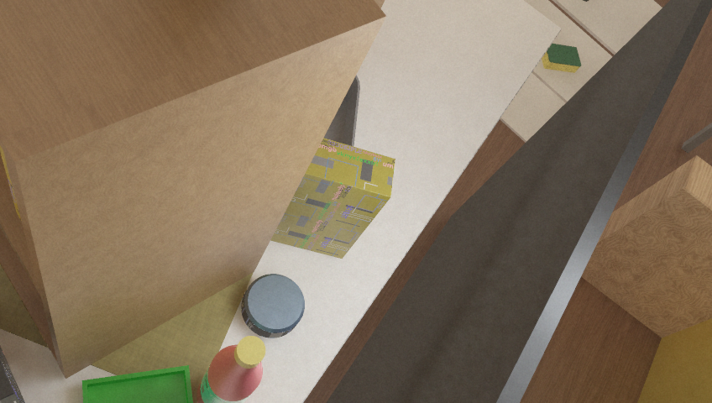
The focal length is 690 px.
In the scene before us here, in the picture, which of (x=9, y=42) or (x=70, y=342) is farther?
(x=70, y=342)

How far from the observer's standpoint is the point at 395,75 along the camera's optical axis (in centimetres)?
124.0

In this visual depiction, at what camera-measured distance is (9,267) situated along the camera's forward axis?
0.869 metres

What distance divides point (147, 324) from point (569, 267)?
51.8 centimetres

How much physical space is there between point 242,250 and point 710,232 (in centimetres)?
139.1

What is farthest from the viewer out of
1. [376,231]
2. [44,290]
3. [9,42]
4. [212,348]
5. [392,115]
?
[392,115]

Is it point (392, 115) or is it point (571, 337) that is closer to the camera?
point (392, 115)

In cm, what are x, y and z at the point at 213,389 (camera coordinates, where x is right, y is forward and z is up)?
(-16.2, 77.9, -21.4)

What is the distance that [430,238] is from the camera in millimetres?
2045

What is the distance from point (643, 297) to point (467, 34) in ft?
3.760

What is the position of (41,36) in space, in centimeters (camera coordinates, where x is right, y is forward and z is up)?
(-19.3, 42.1, 10.1)

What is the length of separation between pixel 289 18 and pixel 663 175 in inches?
90.41

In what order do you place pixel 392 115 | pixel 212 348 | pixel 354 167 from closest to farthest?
pixel 354 167 → pixel 212 348 → pixel 392 115

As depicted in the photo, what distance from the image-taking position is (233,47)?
46.2cm

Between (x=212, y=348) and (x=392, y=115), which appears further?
(x=392, y=115)

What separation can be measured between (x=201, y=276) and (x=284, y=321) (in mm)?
153

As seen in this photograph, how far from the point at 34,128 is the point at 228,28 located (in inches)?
5.70

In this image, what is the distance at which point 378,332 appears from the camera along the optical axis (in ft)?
5.793

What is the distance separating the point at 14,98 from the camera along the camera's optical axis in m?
0.398

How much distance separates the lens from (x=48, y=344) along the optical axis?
0.844 meters

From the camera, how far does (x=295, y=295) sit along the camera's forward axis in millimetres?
956

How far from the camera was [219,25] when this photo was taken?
467 mm

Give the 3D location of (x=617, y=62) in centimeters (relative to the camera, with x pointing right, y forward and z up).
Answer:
(50.9, 133.2, 27.0)
